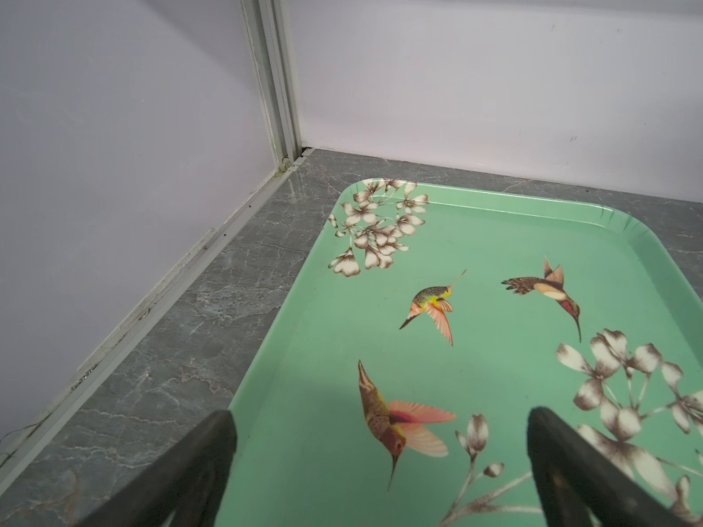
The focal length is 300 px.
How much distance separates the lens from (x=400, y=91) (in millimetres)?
386

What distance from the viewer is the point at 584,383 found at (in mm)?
183

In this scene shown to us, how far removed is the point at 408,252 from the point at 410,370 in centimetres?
11.2

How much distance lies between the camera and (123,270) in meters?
0.292

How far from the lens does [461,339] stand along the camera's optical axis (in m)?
0.211

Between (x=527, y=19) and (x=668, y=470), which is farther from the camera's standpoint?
(x=527, y=19)

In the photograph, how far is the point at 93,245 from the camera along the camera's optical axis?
10.47 inches

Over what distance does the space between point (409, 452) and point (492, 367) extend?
3.03 inches

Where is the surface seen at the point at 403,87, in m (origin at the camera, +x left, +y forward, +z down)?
(-0.070, 0.382, -0.216)

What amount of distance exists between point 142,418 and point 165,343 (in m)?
0.051

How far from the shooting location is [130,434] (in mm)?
191

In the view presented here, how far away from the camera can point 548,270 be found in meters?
0.252

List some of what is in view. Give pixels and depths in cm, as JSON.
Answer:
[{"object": "green tray", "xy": [495, 237], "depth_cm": 28.5}]

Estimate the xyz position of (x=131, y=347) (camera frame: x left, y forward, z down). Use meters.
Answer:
(0.160, 0.232, 0.058)

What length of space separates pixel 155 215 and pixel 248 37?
0.781ft

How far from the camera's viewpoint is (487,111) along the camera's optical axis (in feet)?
1.200

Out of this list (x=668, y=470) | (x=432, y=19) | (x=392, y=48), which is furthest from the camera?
(x=392, y=48)

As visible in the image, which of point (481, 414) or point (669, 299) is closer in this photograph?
point (481, 414)
